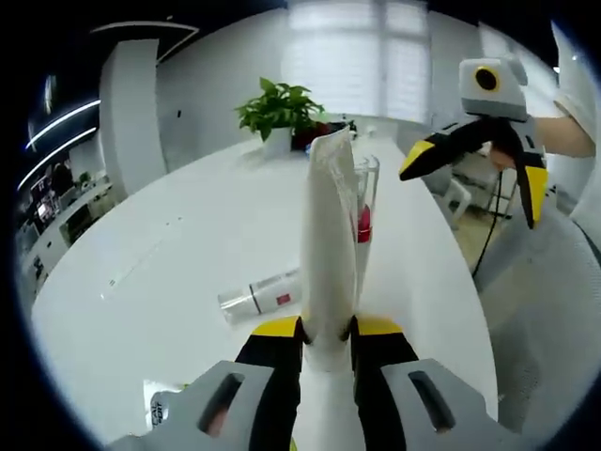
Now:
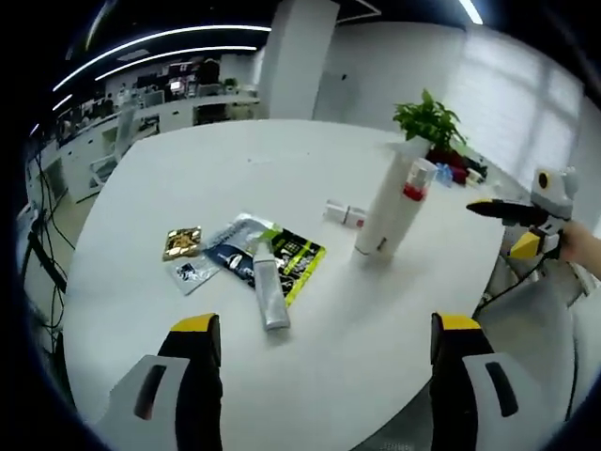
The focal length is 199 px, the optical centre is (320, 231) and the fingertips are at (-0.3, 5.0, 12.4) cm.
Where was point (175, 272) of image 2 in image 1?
out of view
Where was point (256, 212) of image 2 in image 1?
[156, 374]
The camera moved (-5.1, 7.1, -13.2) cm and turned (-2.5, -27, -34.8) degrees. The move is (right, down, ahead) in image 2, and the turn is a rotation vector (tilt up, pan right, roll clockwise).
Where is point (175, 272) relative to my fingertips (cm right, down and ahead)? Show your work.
In image 1: out of view, so can't triangulate
Depth ≈ 21.4 cm
Right of the camera ≈ -19.8 cm
Down from the camera ≈ 5.5 cm
From the fingertips = (right, down, depth) − fingertips = (-19.8, 5.5, 21.4) − (-0.3, 5.0, 12.4) = (-19.5, 0.5, 9.0) cm
Is that point where the fingertips would close? no
